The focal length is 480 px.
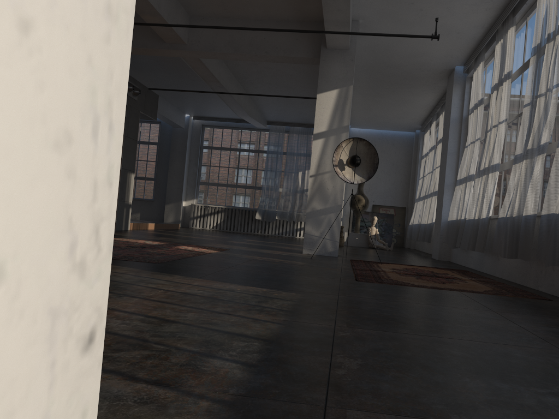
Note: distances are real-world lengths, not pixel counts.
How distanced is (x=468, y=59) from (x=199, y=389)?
944 cm

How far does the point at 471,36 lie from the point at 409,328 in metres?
7.26

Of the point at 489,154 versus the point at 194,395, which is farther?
the point at 489,154

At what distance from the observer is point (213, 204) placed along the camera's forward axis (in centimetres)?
1735

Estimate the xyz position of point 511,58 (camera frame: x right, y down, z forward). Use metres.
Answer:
(3.06, -2.35, 7.00)

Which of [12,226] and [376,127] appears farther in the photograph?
[376,127]

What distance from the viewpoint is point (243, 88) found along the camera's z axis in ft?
42.5

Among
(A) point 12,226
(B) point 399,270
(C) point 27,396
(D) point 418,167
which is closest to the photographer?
(A) point 12,226

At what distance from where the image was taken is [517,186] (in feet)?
19.2

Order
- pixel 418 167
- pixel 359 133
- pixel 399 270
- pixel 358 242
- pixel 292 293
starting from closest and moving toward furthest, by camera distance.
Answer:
pixel 292 293, pixel 399 270, pixel 358 242, pixel 418 167, pixel 359 133

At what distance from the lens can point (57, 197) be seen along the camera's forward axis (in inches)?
12.2

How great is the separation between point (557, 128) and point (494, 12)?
9.33 feet

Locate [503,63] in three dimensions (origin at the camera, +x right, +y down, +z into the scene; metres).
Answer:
(3.09, -2.38, 7.34)

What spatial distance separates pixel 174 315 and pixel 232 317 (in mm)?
280

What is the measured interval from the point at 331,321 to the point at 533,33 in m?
5.83

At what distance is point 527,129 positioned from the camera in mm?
6020

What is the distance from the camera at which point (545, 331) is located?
2.80 meters

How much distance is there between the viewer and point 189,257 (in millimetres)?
5537

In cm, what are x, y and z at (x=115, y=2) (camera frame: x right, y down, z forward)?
(-14, -16, 36)

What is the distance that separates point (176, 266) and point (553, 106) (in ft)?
14.2

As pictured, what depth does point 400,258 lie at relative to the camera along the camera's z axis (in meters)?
9.37

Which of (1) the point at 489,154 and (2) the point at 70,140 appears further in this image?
(1) the point at 489,154

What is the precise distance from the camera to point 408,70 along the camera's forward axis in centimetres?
1032
